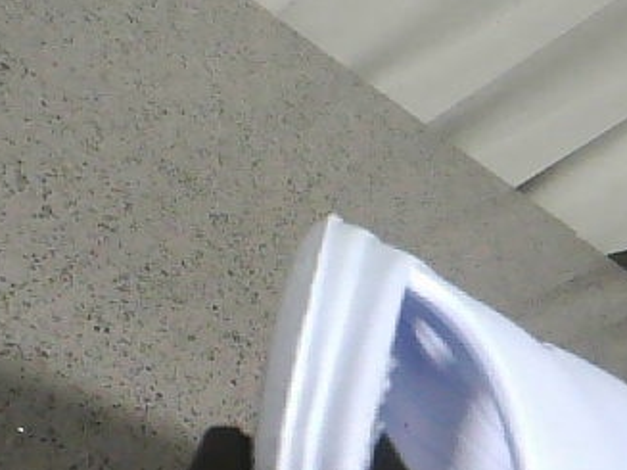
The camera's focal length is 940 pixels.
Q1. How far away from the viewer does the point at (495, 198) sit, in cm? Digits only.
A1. 73.8

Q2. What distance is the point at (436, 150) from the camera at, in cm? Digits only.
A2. 69.3

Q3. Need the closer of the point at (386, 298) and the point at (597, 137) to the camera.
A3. point at (386, 298)

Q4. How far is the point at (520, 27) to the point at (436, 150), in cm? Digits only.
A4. 10.9

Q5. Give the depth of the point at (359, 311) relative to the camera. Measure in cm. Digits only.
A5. 11.8

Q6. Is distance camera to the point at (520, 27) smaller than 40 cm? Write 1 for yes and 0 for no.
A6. 0

